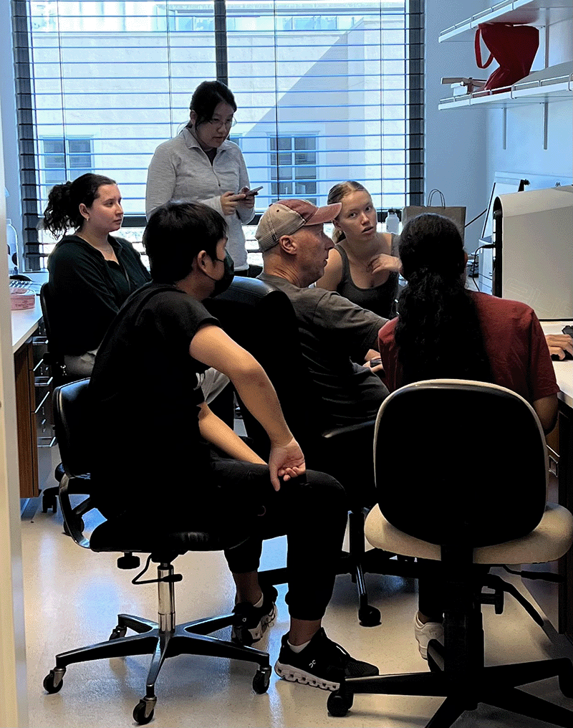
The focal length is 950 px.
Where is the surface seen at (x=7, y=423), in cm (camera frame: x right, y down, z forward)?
(-44, 9, 151)

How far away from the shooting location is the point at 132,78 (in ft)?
16.6

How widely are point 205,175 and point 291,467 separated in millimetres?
2036

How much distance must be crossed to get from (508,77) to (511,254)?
30.7 inches

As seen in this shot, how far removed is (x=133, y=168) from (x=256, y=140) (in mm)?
677

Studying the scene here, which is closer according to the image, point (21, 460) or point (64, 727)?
point (64, 727)

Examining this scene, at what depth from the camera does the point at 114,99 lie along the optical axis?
507cm

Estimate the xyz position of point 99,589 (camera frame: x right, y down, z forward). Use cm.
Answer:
(-59, 72, 303)

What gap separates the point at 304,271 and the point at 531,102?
1772 millimetres

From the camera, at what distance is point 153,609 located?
9.39 feet

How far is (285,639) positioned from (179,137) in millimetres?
2265

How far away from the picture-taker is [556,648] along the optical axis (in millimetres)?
2557

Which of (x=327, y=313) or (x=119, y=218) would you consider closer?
(x=327, y=313)

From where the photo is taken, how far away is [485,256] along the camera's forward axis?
4191 mm

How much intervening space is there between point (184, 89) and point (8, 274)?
12.4 feet

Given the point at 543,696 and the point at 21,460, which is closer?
the point at 543,696

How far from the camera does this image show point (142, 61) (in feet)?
16.5

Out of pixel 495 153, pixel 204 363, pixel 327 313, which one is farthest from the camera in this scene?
pixel 495 153

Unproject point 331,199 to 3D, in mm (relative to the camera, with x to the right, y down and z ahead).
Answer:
(158, -579, 3359)

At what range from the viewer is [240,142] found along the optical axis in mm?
5145

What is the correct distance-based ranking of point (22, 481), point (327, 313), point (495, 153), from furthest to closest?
point (495, 153) → point (22, 481) → point (327, 313)

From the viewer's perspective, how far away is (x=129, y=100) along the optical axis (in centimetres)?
507

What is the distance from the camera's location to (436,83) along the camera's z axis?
505 centimetres
